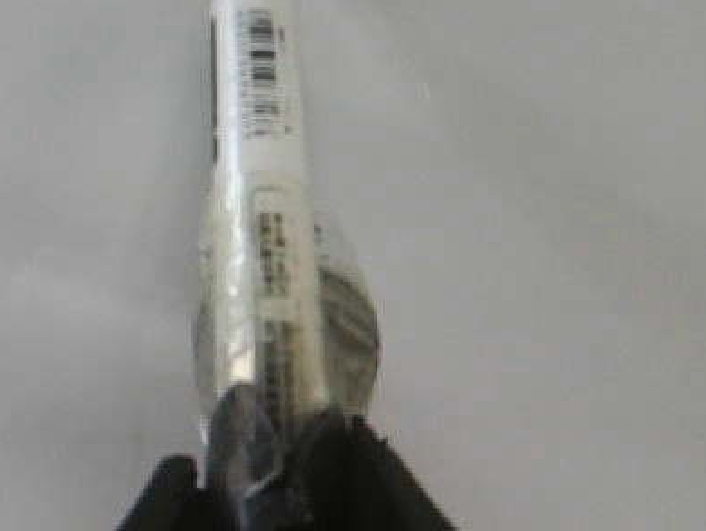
Determine whether the point at (533, 130) is located at a distance greater than 0.1 meters from the camera.
1) Yes 2) No
1
Looking at this photo, is the point at (307, 463) or the point at (490, 268) farther from where the picture was taken?
1) the point at (307, 463) 2) the point at (490, 268)
2
How far from the camera would you say the point at (18, 230) is?
1) 0.107 meters 2) 0.204 meters
2
what is distance of the point at (38, 114) to the camera
1) 0.190 meters 2) 0.094 meters 3) 0.385 meters 4) 0.782 meters
1
